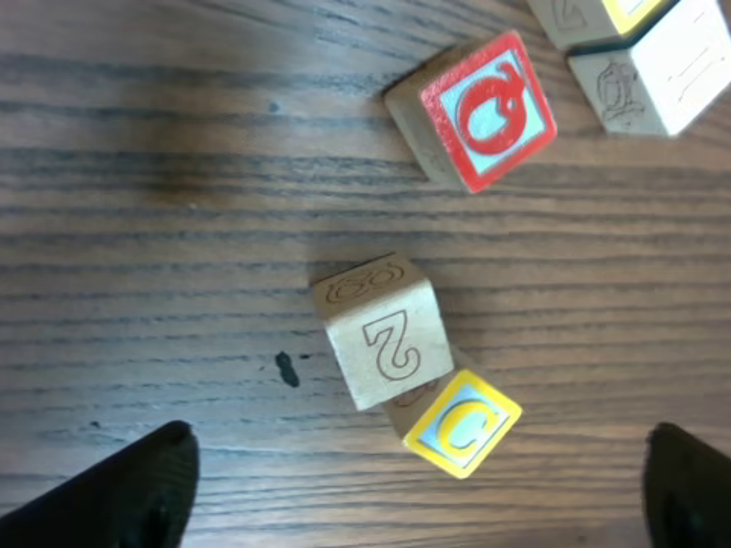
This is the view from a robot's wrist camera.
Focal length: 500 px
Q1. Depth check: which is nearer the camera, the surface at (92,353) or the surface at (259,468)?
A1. the surface at (92,353)

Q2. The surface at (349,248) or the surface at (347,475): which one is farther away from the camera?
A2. the surface at (347,475)

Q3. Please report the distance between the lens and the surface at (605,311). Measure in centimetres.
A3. around 18.6 centimetres

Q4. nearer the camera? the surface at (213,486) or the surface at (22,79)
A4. the surface at (22,79)

